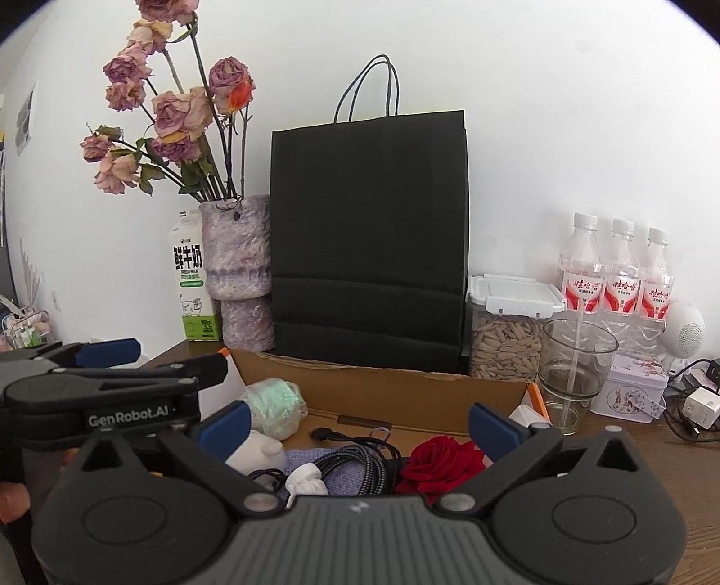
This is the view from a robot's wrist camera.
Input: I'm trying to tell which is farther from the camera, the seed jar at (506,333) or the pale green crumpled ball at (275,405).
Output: The seed jar
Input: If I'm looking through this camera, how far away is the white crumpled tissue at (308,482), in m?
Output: About 0.227 m
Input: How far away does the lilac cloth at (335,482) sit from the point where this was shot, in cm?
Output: About 23.5 cm
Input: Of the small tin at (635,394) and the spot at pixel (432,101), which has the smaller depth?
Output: The small tin at (635,394)
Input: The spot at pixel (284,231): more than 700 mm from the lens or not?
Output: Nope
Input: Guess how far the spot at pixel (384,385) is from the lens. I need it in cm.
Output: About 32.2 cm
